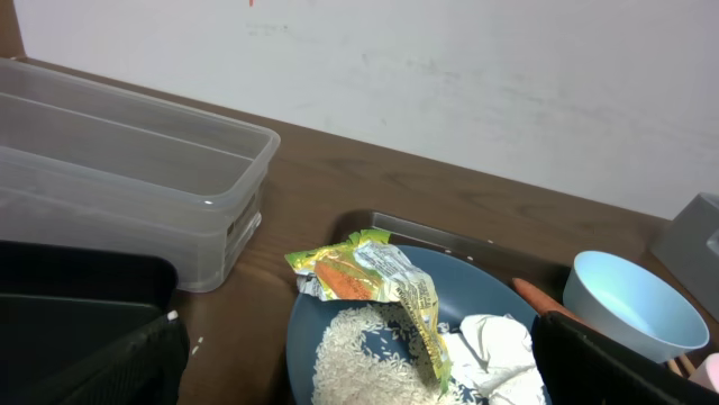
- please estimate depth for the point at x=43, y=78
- 32.3cm
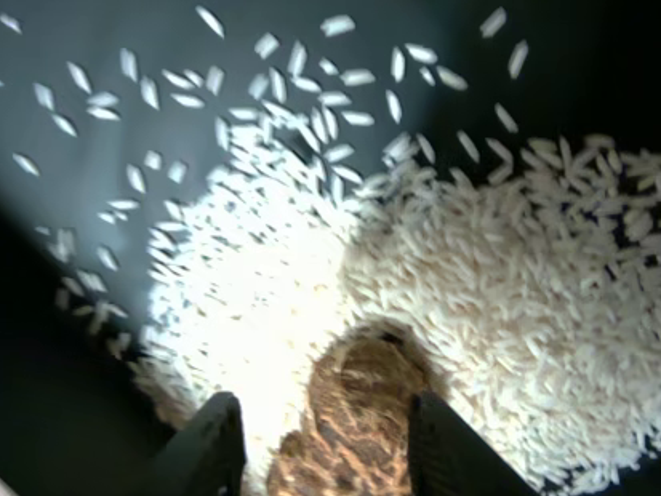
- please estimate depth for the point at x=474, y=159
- 12.2cm
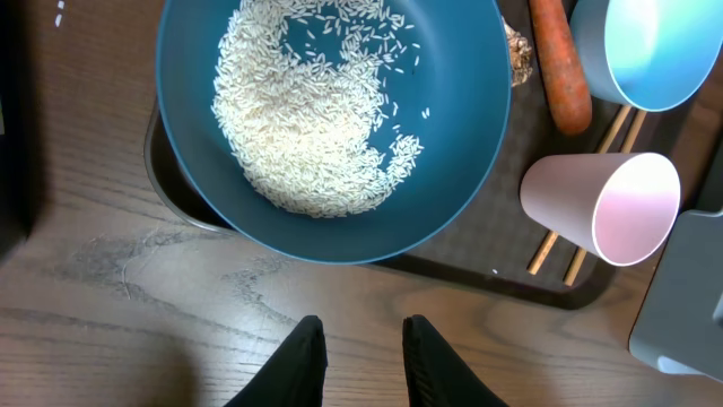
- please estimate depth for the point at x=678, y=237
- 37.6cm
